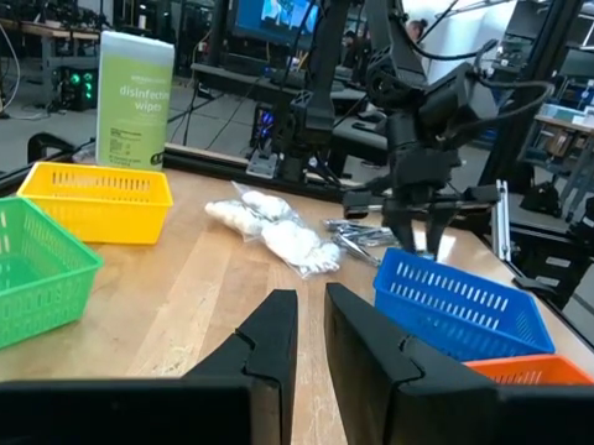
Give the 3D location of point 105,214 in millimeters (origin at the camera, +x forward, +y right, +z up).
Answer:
(420, -207, 9)

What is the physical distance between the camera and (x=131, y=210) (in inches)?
16.77

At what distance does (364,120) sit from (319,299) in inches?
41.37

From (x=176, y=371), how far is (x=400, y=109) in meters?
0.396

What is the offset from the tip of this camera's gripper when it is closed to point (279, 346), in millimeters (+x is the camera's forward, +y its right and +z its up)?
(-40, -6, -1)

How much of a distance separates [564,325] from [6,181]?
0.729m

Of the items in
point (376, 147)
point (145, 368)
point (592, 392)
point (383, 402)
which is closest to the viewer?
point (592, 392)

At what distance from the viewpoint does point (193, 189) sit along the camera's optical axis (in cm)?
65.5

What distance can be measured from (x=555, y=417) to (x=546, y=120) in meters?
3.854

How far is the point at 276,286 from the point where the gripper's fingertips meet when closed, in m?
0.341

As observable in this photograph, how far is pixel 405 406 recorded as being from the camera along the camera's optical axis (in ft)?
0.186

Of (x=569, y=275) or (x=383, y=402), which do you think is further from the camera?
(x=569, y=275)

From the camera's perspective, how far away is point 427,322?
1.203 feet

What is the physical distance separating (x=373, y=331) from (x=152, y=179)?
1.609ft

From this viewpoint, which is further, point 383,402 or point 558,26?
point 558,26

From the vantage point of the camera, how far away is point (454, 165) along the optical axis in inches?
17.66

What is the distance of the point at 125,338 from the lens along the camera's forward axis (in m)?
0.319

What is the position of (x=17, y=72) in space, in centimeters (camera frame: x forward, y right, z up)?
(333.4, -243.9, 131.6)

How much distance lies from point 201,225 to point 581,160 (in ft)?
11.953

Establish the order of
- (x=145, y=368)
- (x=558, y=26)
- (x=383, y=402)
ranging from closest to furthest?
(x=383, y=402), (x=145, y=368), (x=558, y=26)

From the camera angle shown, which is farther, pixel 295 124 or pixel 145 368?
pixel 295 124

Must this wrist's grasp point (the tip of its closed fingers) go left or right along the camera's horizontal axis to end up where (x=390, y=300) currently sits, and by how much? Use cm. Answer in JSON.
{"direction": "right", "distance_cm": 8.1}

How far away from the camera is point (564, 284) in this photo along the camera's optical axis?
807 millimetres

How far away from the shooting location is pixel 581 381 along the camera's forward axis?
318 millimetres

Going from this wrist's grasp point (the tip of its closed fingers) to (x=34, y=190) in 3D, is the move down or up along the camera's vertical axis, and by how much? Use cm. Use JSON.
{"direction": "up", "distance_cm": 5.7}

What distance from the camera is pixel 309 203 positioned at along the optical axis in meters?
0.722

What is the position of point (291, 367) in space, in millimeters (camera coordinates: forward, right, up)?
(75, -1, -27)
